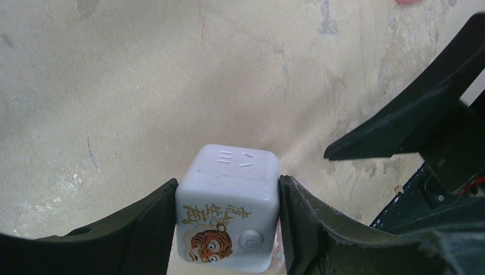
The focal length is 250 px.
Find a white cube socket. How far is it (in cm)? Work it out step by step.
Location: (226, 193)
Opposite edges: (175, 199), (278, 214)
Size in pixels = √((278 − 175)² + (214 − 199)²) = 104 px
True size ≈ 5.4 cm
Depth = focal length × true size ÷ size in pixels = 250 × 5.4 ÷ 104 = 13.0 cm
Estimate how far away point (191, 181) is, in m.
0.13
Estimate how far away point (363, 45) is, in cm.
31.2
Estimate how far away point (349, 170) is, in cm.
31.0
